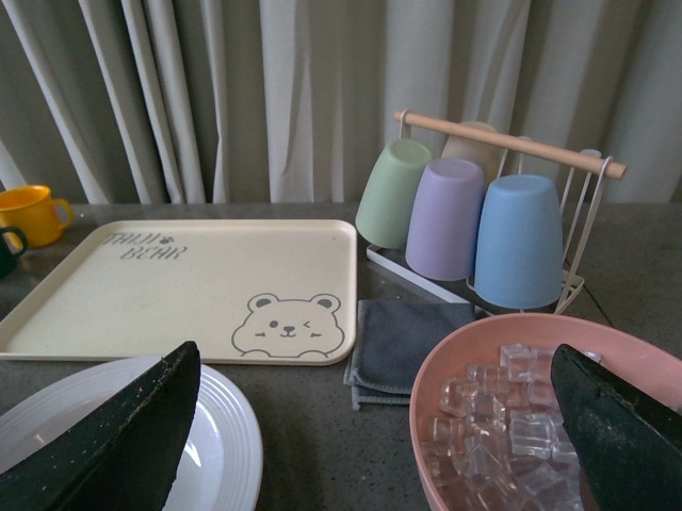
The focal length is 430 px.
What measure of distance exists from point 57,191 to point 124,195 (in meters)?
0.113

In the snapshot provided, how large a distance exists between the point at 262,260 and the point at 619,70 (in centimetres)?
55.8

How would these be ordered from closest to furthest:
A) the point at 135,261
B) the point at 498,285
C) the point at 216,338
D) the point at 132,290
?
the point at 498,285 → the point at 216,338 → the point at 132,290 → the point at 135,261

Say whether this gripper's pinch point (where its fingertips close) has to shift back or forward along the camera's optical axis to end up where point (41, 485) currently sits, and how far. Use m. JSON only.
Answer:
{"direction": "back", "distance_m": 0.041}

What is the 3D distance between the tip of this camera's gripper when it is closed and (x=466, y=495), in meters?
0.194

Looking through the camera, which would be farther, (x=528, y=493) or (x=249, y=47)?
(x=249, y=47)

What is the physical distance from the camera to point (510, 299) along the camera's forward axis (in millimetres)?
371

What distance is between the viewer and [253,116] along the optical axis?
62.5cm

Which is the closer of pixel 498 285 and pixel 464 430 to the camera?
pixel 464 430

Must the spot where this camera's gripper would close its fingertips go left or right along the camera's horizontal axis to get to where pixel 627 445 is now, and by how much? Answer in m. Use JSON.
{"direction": "right", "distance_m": 0.044}

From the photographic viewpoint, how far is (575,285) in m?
0.474

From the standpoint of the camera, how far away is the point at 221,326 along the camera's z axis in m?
0.446

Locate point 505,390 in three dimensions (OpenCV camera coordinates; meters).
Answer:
(0.117, 0.092, 0.300)

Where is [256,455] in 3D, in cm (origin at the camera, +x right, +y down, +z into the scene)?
(-5.8, 13.4, 29.0)

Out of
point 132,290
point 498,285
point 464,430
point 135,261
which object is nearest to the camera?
point 464,430

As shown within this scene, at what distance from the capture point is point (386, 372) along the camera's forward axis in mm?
376

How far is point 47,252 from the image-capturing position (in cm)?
58.6

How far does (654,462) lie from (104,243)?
2.149 feet

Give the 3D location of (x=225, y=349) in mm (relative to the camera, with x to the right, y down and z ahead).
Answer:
(-114, 88, 417)

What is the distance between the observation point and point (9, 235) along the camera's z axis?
562 mm

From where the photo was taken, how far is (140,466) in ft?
0.245

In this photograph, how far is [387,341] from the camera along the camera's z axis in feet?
1.330

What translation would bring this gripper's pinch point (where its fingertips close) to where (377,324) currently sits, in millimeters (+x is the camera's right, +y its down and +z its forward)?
(28, 41, 323)

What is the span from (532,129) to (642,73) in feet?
0.547

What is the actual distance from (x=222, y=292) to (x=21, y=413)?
0.716 feet

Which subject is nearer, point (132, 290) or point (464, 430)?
point (464, 430)

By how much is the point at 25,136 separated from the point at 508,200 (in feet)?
2.340
